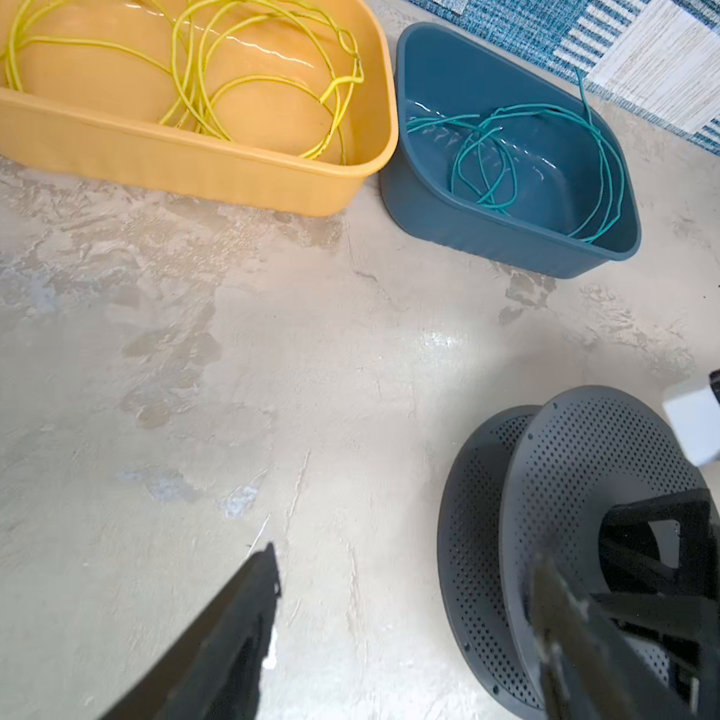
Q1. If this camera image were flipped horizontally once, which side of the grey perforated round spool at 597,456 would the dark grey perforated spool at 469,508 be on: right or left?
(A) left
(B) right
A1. (B)

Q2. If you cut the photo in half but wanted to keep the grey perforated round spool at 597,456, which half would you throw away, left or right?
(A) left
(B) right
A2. (A)

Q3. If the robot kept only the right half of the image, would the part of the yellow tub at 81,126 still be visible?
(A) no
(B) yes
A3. (A)

